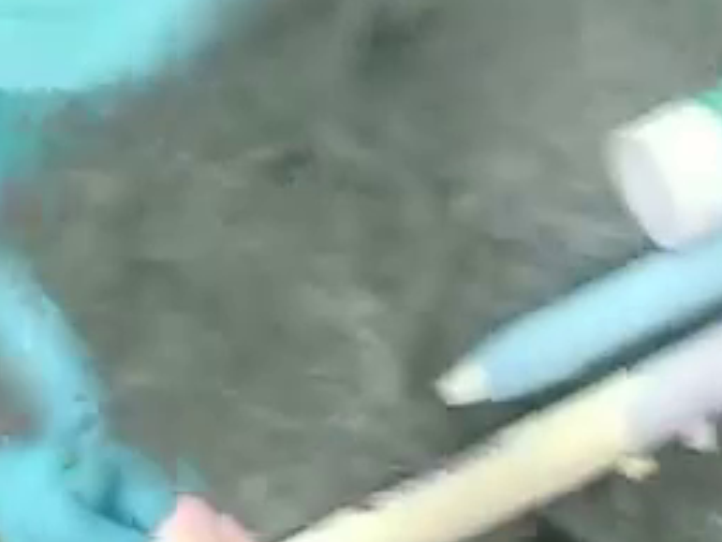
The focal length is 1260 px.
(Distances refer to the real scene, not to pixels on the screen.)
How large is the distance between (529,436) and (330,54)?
6.8 cm

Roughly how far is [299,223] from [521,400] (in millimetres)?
46

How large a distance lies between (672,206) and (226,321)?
0.07m

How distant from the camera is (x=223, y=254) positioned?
7.90 inches

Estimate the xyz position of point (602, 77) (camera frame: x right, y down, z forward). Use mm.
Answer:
(39, -31, 212)

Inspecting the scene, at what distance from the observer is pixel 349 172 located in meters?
0.20

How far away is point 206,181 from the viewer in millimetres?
201

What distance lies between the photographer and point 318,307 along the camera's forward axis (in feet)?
0.67

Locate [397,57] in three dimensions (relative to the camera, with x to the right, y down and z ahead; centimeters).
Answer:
(0.6, -3.4, 20.7)

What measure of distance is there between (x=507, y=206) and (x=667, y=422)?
43mm

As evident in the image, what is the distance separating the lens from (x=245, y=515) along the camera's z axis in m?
0.20

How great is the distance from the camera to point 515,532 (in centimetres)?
20.6

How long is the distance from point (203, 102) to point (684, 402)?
3.54 inches

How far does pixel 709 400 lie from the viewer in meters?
0.21

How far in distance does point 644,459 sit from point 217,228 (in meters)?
0.08

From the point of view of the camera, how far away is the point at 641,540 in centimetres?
20.8

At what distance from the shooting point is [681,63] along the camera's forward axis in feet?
0.70

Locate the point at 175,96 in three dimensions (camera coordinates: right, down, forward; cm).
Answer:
(-2.9, -2.8, 20.1)
